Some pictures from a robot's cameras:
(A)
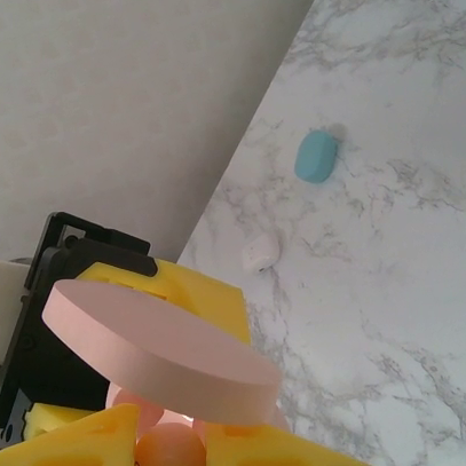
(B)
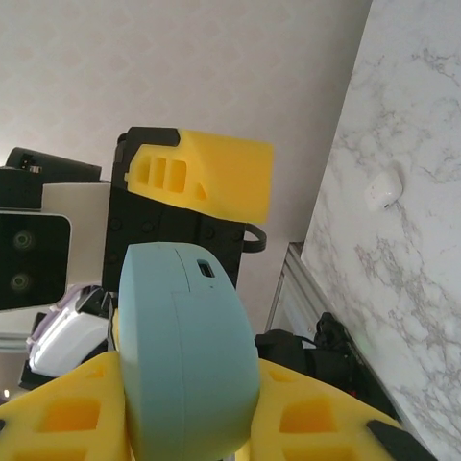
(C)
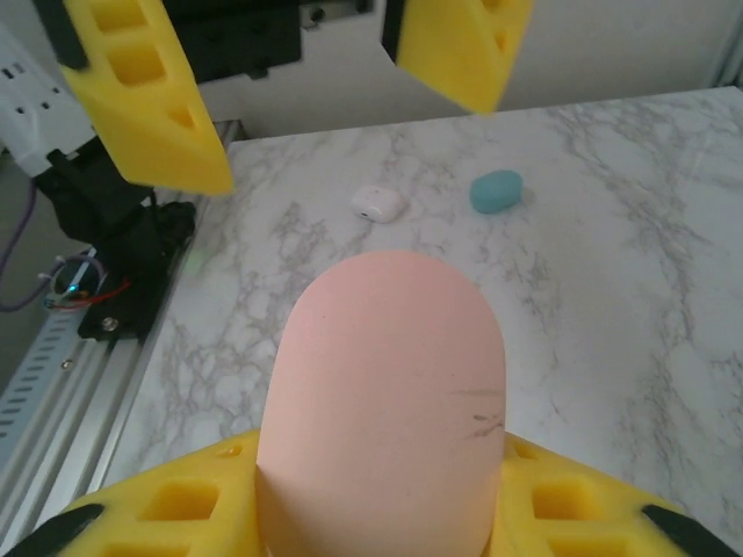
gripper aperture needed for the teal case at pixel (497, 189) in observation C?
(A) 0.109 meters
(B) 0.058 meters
B
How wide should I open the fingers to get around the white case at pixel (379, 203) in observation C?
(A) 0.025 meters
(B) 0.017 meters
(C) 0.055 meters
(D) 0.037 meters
C
